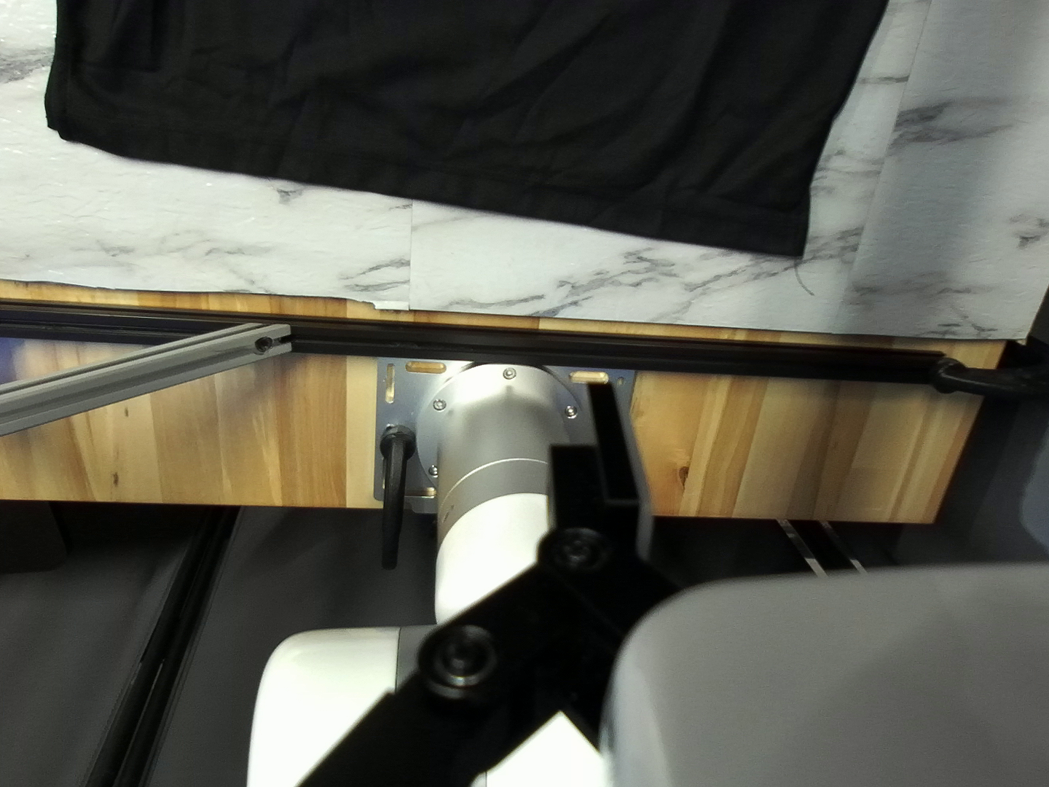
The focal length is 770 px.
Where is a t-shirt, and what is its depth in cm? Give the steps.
Pixel: (628, 116)
Opposite edges: (52, 127), (829, 127)
Apparent size = 829 - 52 = 777 px
Physical size ≈ 47.1 cm
Distance = focal length * physical size / apparent size = 770 * 47.1 / 777 = 46.7 cm
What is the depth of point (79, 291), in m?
0.501
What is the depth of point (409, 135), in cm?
46.9
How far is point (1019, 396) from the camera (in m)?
0.566
